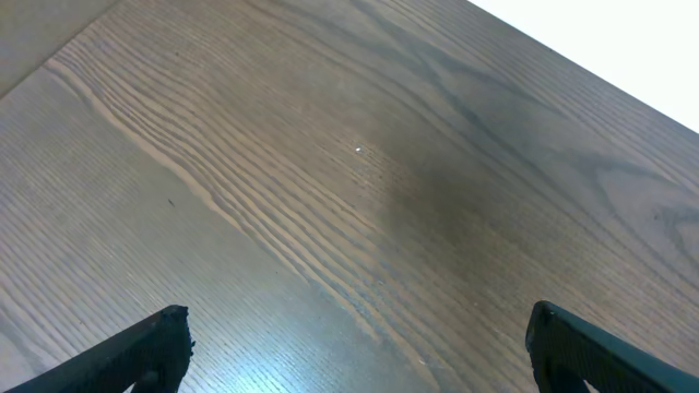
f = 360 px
From the camera's viewpoint, the farther of the spot at pixel <122, 284> and the spot at pixel <340, 66> is the spot at pixel <340, 66>.
From the camera's viewpoint, the farther of the spot at pixel <507, 352> and the spot at pixel <540, 85> is the spot at pixel <540, 85>.
The depth at the spot at pixel <38, 103> is 36.3 centimetres.
The spot at pixel <340, 66> lies at a distance from the spot at pixel <122, 284> of about 29.6 centimetres.
The distance between the lens and the spot at pixel <298, 107> is 36.2 centimetres.
The spot at pixel <8, 212> lies at roughly 33.2 centimetres from the camera.
The straight-line distance between the spot at pixel <8, 212> and the spot at pixel <38, 103> is 11.6 centimetres.
